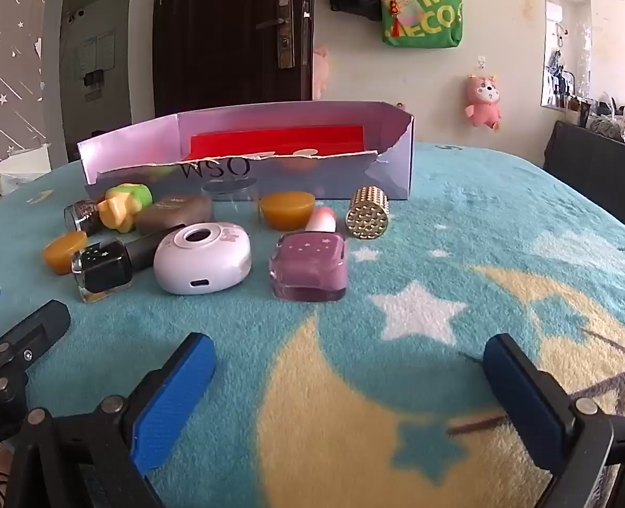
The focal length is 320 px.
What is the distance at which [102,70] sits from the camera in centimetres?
308.5

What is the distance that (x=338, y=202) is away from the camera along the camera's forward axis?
0.810 feet

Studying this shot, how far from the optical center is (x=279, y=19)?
845mm

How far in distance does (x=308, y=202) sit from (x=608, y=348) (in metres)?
0.19

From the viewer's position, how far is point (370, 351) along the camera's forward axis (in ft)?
0.37

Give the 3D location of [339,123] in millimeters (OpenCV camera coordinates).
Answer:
(34, -177, 412)

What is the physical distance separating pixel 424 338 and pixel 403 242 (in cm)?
7.9

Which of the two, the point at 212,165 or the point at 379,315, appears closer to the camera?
the point at 379,315

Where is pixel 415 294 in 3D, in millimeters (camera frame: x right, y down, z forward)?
(46, 19, 141)

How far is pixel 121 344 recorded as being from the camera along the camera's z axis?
4.65 inches

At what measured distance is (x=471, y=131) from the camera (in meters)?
1.20

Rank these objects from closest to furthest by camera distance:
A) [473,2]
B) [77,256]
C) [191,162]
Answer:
[77,256] → [191,162] → [473,2]

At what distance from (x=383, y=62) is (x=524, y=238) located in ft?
4.04

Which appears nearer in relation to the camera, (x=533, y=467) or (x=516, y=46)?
(x=533, y=467)

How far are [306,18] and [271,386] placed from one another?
1.09 m

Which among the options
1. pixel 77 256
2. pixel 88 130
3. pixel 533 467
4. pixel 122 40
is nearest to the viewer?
pixel 533 467

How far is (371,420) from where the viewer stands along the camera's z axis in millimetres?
87

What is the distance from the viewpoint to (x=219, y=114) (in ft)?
1.38

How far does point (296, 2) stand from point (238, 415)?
1.12 meters

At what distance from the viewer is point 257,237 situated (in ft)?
0.65

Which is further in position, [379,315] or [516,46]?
[516,46]

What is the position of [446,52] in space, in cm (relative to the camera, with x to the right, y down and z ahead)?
(53.0, -83.7, 105.9)

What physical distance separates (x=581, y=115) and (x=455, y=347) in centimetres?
155.1
